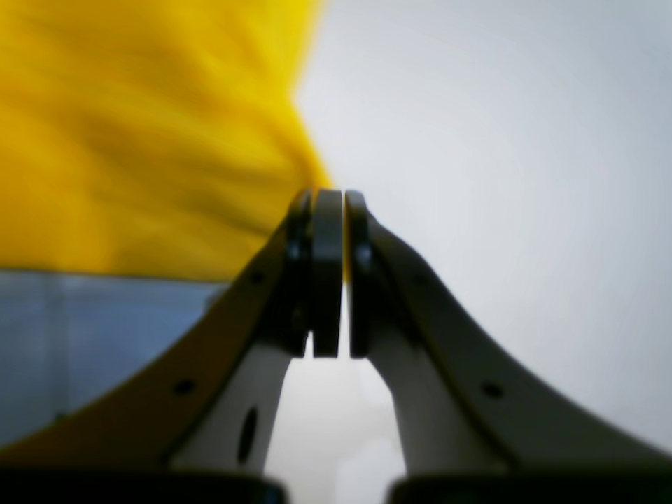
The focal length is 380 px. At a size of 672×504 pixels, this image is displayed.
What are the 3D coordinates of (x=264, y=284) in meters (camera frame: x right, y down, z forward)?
(-0.015, 0.007, 0.082)

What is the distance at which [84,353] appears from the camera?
0.487 ft

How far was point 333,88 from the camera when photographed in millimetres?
166

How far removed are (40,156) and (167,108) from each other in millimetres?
48

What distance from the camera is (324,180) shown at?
6.49 inches

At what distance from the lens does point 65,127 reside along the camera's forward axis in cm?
13.9

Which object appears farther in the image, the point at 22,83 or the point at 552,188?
the point at 552,188

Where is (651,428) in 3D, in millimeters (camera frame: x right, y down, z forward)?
(196, 110, 236)

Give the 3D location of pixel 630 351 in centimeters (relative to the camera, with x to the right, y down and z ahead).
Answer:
(17.5, 5.9, 22.7)

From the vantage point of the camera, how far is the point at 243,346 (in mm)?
66

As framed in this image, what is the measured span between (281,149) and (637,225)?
20.9 centimetres

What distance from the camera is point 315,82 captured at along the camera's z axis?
16.4 cm

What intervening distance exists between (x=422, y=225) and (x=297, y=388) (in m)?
0.10

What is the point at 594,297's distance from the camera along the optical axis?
216 mm

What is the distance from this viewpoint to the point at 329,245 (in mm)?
89

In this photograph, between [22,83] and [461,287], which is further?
[461,287]

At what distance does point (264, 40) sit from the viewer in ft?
0.50

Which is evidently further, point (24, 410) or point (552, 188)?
point (552, 188)

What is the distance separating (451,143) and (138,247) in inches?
5.77

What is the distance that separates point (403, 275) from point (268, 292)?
29 mm
